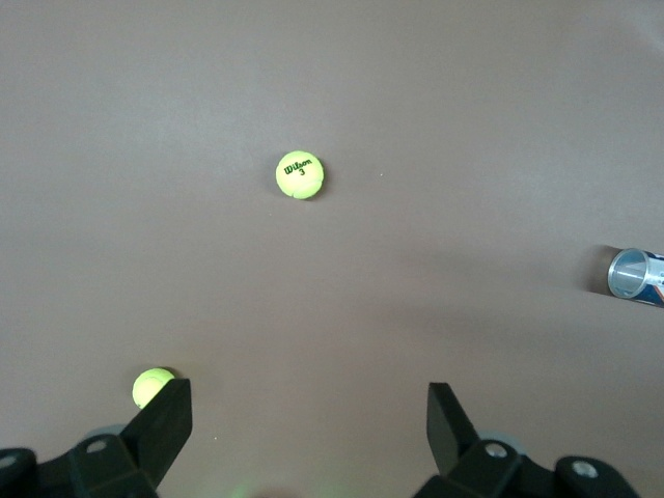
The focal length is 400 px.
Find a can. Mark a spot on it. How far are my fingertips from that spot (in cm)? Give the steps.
Where the fingertips would meet: at (310, 405), depth ≈ 16.4 cm
Can: at (635, 270), depth ≈ 58.5 cm
Forward = object depth - fingertip depth = 58.5 - 16.4 = 42.1 cm
Right of the fingertips ≈ 45.1 cm
Down from the fingertips ≈ -3.8 cm
Total distance = √(forward² + right² + down²) = √(42.1² + 45.1² + (-3.8)²) = 61.8 cm
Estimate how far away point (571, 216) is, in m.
0.625
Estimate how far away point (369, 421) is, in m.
0.691
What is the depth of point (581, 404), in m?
0.673
